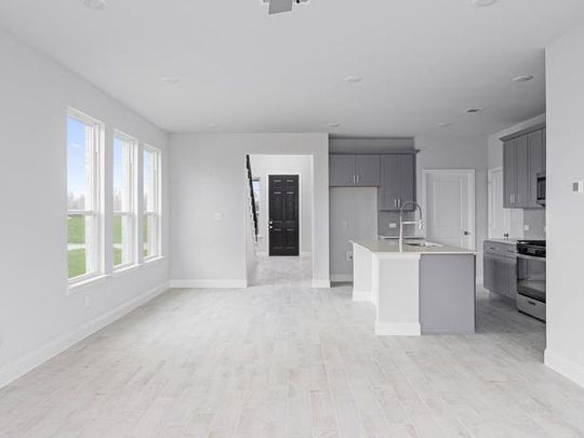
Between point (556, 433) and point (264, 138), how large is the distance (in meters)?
6.03

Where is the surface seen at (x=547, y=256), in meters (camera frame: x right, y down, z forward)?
(2.00, 0.30, 3.73)

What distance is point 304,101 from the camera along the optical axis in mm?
5634

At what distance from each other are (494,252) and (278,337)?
345 centimetres

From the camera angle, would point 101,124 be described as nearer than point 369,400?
No

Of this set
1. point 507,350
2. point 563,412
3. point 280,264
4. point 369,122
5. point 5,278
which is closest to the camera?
point 563,412

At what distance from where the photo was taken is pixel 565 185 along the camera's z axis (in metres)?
3.53

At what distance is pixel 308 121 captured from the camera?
6.83 meters

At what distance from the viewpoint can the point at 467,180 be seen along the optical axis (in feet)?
27.8

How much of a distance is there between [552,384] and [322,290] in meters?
4.36

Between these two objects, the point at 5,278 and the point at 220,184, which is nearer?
the point at 5,278

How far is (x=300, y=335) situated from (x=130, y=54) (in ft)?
9.80

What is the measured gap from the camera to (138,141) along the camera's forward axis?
6.36m

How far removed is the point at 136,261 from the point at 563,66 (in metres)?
5.19

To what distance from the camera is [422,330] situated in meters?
4.71

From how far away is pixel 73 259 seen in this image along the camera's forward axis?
487cm

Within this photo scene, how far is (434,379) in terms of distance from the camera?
3434mm

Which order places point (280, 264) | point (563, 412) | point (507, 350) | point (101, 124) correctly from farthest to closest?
point (280, 264) → point (101, 124) → point (507, 350) → point (563, 412)

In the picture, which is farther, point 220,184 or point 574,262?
point 220,184

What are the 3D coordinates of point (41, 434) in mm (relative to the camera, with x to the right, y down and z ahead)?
(-1364, 1173, 2554)

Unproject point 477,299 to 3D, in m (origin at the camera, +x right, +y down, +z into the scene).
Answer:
(2.65, 1.15, 6.81)

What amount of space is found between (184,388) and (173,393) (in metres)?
0.10

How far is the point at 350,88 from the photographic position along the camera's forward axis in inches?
199
